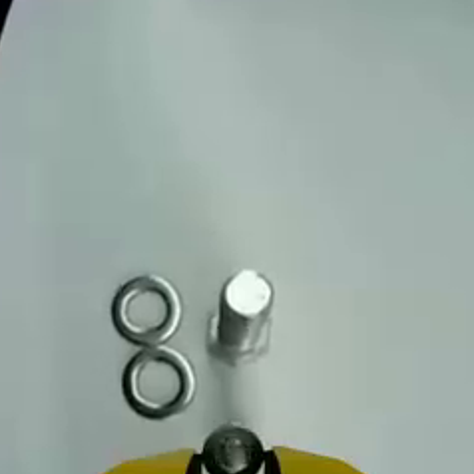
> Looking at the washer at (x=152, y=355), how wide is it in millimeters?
Approximately 36 mm.
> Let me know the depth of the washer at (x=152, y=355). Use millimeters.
Approximately 206 mm.
